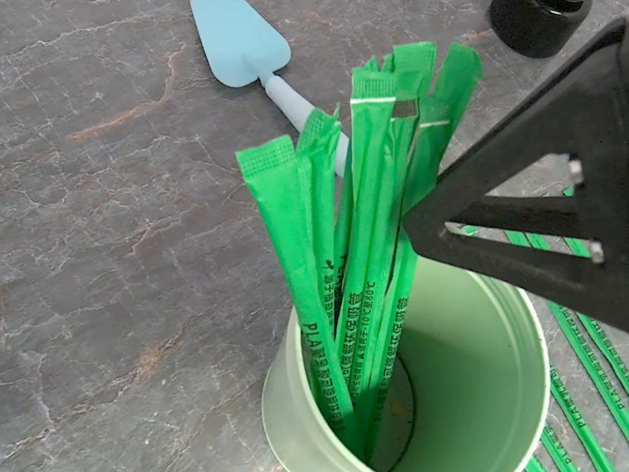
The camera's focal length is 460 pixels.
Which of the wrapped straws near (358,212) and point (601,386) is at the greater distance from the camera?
point (601,386)

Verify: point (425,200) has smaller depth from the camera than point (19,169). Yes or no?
yes

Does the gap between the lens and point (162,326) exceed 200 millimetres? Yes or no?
yes

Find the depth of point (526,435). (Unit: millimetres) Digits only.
172

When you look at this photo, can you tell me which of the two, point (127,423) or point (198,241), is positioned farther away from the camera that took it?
point (198,241)

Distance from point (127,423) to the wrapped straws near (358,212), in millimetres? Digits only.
217

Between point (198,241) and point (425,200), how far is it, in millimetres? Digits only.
234

